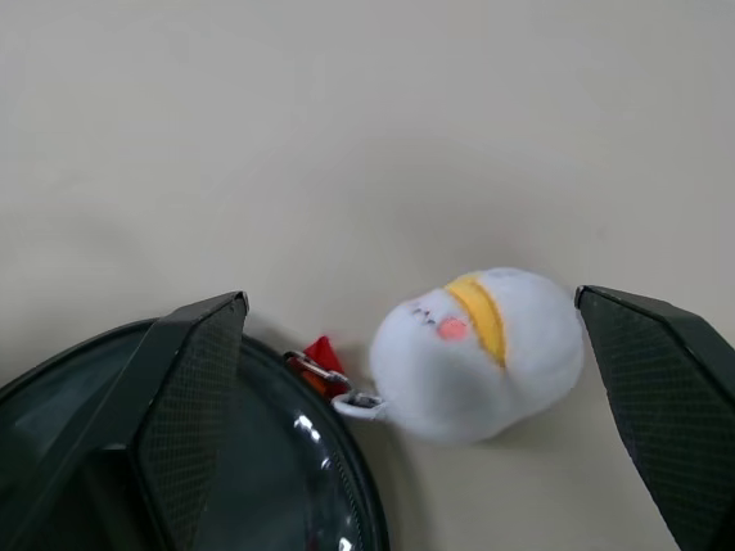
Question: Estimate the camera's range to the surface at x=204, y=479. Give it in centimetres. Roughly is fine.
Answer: 8 cm.

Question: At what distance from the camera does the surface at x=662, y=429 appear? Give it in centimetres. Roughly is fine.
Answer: 8 cm.

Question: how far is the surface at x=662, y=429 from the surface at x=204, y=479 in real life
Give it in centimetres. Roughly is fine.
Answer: 7 cm.

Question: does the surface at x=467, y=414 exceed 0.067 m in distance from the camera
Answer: Yes.

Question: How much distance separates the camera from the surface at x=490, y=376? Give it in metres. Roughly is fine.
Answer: 0.16 m.

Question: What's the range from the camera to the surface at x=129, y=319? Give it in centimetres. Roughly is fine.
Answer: 23 cm.

